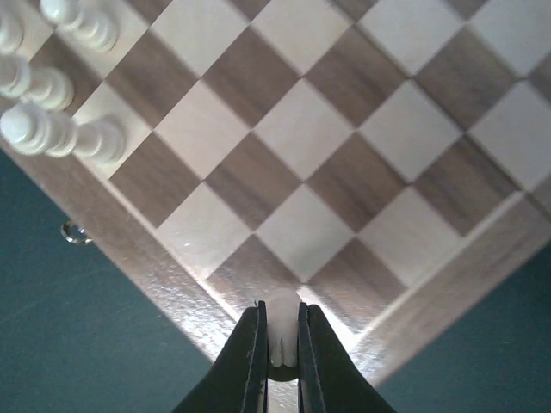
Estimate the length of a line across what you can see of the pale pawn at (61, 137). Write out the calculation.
Physical size: about 1.5 cm
Edge pixels: (57, 157), (66, 114)
Size in the image = sqrt((66 - 57)^2 + (157 - 114)^2) = 44 px
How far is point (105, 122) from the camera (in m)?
0.14
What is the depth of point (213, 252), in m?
0.14
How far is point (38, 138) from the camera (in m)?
0.10
